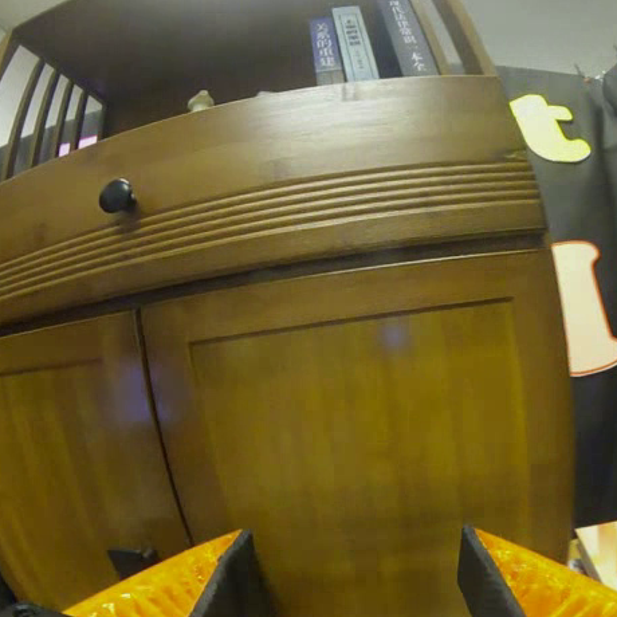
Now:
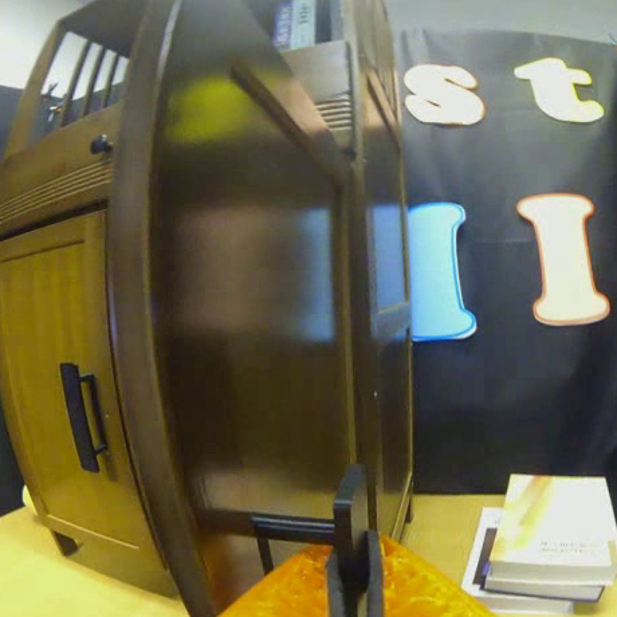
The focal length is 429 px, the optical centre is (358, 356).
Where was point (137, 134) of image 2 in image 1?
moved
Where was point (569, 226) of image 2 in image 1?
[580, 273]
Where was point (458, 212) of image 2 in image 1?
hidden
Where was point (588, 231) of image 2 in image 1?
[596, 276]
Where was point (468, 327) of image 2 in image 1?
hidden
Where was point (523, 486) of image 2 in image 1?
[595, 537]
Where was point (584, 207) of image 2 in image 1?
[590, 252]
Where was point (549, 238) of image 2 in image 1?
[565, 288]
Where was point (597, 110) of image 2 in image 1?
[584, 148]
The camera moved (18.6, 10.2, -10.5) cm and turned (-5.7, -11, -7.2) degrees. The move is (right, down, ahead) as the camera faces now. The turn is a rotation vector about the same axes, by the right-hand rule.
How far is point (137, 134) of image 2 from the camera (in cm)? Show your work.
In image 1: it moved, so can't triangulate
Depth by eye ≈ 9.4 cm
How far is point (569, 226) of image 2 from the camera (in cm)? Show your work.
In image 1: (580, 273)
Lens distortion: too large to triangulate
Depth by eye ≈ 78.2 cm
